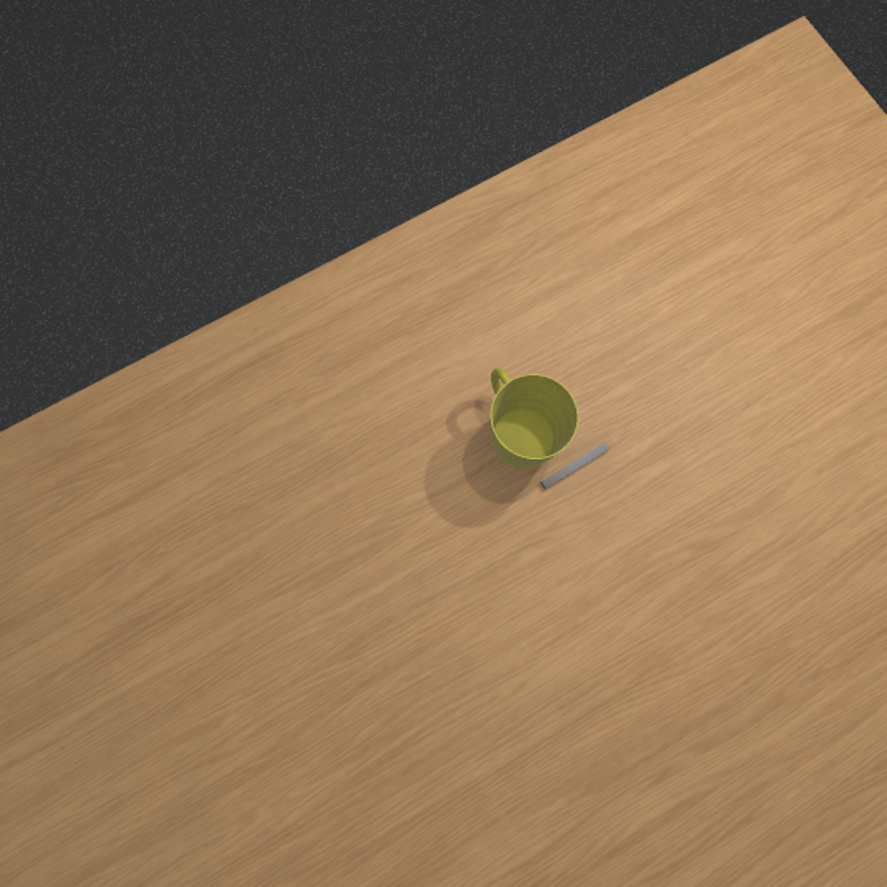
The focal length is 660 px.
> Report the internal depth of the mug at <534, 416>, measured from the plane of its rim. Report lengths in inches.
4.3
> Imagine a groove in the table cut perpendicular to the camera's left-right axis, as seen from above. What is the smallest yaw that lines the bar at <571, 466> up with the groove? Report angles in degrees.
59
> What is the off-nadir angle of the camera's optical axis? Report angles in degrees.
12
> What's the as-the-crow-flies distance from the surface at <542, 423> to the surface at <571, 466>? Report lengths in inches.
2.6
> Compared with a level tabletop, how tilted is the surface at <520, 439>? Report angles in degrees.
0
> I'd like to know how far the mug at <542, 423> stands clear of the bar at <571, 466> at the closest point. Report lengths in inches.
0.7
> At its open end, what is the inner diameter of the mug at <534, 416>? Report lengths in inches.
3.7
